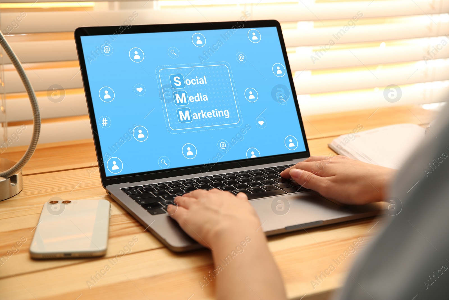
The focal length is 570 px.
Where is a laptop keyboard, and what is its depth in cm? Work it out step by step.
Pixel: (220, 182)
Opposite edges: (125, 192), (308, 189)
Apparent span = √((308 − 125)² + (192 − 189)²) = 183 px
Physical span ≈ 21.1 cm
Distance = focal length × physical span ÷ apparent span = 570 × 21.1 ÷ 183 = 65.7 cm
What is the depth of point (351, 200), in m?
0.612
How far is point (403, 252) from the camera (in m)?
0.340
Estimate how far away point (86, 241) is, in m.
0.543
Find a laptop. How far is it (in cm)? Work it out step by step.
Pixel: (200, 121)
Opposite edges: (77, 45), (368, 216)
Apparent span = √((368 − 77)² + (216 − 45)²) = 338 px
Physical span ≈ 42.7 cm
Distance = focal length × physical span ÷ apparent span = 570 × 42.7 ÷ 338 = 72.0 cm
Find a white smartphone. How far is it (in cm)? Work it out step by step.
Pixel: (71, 229)
Opposite edges: (31, 242), (109, 218)
Apparent span = √((109 − 31)² + (242 − 218)²) = 82 px
Physical span ≈ 8.0 cm
Distance = focal length × physical span ÷ apparent span = 570 × 8.0 ÷ 82 = 55.6 cm
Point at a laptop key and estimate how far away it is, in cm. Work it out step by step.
Pixel: (266, 194)
Opposite edges: (248, 196), (284, 191)
Apparent span = √((284 − 248)² + (196 − 191)²) = 36 px
Physical span ≈ 4.1 cm
Distance = focal length × physical span ÷ apparent span = 570 × 4.1 ÷ 36 = 64.9 cm
